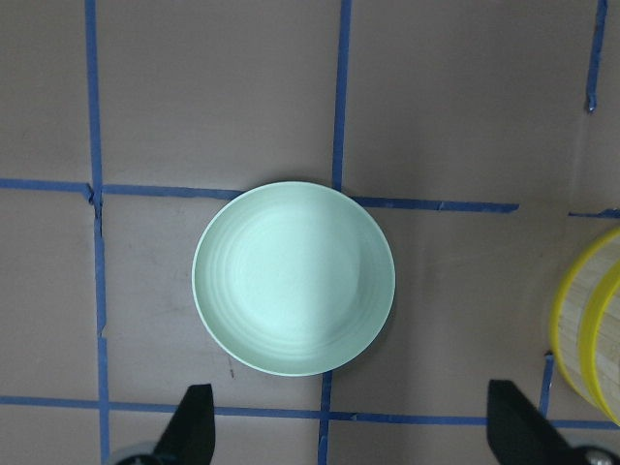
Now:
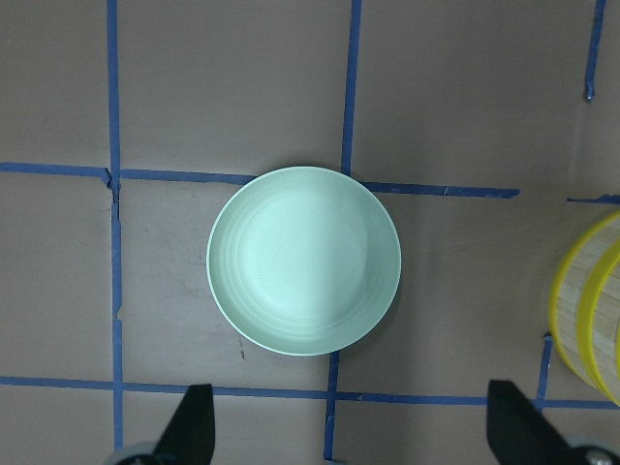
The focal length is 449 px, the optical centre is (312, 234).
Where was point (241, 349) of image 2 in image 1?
[230, 368]
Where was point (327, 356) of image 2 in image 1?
[320, 376]
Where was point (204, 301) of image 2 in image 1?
[192, 320]
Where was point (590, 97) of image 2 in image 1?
[592, 108]
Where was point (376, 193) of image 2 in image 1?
[368, 208]
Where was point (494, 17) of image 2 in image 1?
[492, 24]
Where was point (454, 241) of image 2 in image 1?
[451, 257]
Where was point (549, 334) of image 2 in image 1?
[551, 353]
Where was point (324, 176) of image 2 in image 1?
[313, 192]
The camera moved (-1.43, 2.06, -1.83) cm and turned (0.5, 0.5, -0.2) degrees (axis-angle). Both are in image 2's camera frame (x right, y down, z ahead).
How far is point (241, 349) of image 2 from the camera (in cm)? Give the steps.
Match in image 1: (230, 368)
Lens distortion: small
Without the rotation = (230, 368) rotated by (-0.5, -0.5, 0.2) degrees = (225, 372)
Disparity in y = 372 - 349 = 23 px
Pixels from centre = 372 - 234 = 138 px
Depth = (focal length * move down - pixels from centre * move ahead) / disparity = (449 * 2.06 - 138 * (-1.83)) / 23 = (924.94 - (-252.54)) / 23 = 1177.48 / 23 = 51.2 cm
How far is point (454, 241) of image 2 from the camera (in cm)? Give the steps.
Match in image 1: (451, 257)
Lens distortion: small
Without the rotation = (451, 257) rotated by (-0.5, -0.5, 0.2) degrees = (447, 261)
Disparity in y = 261 - 241 = 20 px
Pixels from centre = 261 - 234 = 27 px
Depth = (focal length * move down - pixels from centre * move ahead) / disparity = (449 * 2.06 - 27 * (-1.83)) / 20 = (924.94 - (-49.41)) / 20 = 974.35 / 20 = 48.7 cm
